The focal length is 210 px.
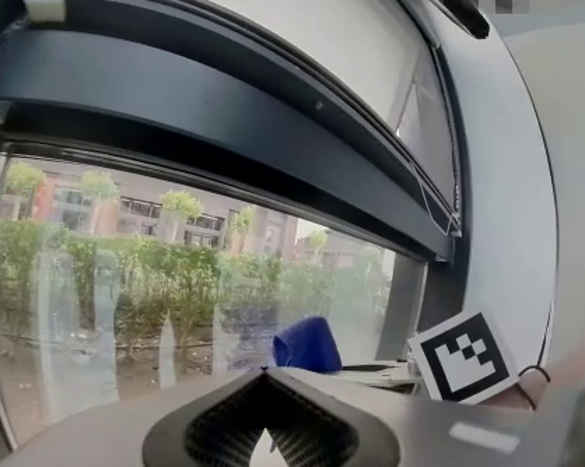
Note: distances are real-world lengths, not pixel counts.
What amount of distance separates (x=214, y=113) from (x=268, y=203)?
13.1cm

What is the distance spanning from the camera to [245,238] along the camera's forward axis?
0.283 metres

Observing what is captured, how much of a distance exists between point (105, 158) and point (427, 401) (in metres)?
0.274

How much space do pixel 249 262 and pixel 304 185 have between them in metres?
0.143

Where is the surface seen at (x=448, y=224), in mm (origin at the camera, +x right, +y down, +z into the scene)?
(351, -30, 433)

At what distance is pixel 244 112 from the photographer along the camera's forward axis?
155 millimetres

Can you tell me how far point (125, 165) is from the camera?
16.4 cm

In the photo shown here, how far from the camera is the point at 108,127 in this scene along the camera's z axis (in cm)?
11.2

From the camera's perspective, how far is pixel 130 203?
0.188m

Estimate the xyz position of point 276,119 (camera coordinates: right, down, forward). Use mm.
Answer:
(-12, -97, 173)

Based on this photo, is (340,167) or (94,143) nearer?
(94,143)

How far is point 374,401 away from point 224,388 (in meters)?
0.062

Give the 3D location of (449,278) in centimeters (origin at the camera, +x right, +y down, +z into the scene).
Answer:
(46.3, 11.7, 54.4)

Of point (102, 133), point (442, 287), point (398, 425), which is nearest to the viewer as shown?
point (398, 425)

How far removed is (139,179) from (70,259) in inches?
4.48

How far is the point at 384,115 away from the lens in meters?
0.704

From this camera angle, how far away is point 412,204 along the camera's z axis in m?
0.340

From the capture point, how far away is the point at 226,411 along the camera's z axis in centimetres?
6.1

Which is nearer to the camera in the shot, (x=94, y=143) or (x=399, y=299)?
(x=94, y=143)

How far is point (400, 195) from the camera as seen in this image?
31.2 centimetres

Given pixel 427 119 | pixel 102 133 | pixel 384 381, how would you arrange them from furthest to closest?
pixel 427 119
pixel 384 381
pixel 102 133

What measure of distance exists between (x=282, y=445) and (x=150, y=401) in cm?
6.9

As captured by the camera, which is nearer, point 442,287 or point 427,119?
point 442,287
